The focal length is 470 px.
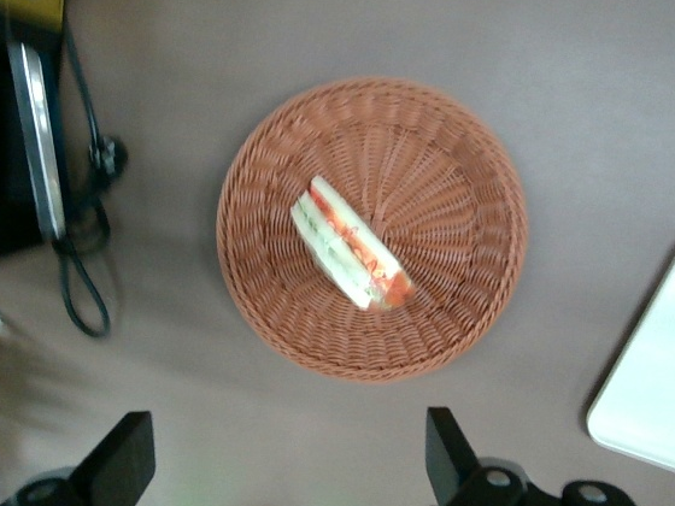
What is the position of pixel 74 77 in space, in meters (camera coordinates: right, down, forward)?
(-0.267, -0.178, 0.482)

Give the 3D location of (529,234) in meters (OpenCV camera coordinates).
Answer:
(0.201, -0.020, 0.483)

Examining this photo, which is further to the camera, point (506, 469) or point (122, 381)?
point (122, 381)

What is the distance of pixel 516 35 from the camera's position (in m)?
0.44

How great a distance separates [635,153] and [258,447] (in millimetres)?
534

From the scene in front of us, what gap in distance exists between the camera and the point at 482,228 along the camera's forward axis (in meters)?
0.47

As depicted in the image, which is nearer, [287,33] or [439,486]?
[439,486]

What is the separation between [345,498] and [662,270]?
45.5 centimetres

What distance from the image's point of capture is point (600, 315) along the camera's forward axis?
0.50 m

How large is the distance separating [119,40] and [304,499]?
0.57 metres

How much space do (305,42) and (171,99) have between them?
14.8cm

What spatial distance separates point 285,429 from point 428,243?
0.29 m

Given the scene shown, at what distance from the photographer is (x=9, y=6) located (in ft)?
1.33

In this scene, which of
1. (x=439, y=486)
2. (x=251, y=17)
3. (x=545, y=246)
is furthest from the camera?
(x=545, y=246)

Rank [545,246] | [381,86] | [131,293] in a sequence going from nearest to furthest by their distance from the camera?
[381,86], [545,246], [131,293]

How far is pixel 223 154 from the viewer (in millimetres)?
491

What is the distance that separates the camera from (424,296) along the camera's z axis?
494 mm

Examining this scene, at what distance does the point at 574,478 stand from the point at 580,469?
0.01m

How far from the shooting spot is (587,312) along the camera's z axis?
0.50 m

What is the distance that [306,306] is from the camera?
508mm

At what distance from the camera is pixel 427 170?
463mm

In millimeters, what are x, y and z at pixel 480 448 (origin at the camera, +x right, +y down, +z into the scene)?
(172, 235, 551)

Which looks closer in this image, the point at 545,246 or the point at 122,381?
the point at 545,246
